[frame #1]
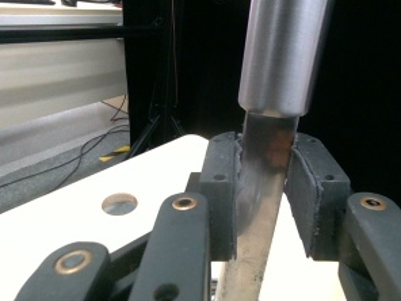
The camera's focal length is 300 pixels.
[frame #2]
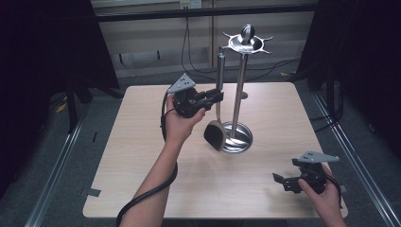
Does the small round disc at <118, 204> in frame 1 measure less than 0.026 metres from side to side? No
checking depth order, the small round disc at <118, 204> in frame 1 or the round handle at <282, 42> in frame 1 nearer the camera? The round handle
